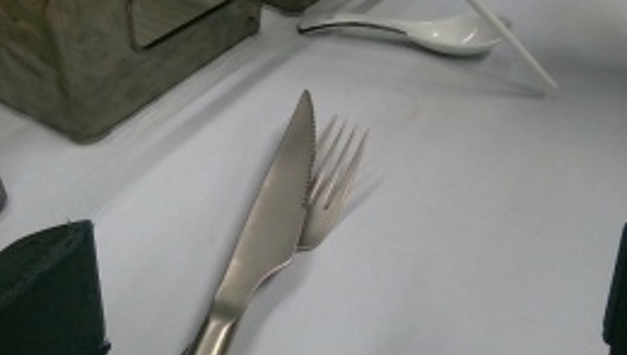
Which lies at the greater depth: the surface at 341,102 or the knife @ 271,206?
the surface at 341,102
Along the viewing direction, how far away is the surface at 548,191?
25.7 cm
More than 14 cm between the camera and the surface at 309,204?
yes
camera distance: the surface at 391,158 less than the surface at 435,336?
no
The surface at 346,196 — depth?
23.6 cm
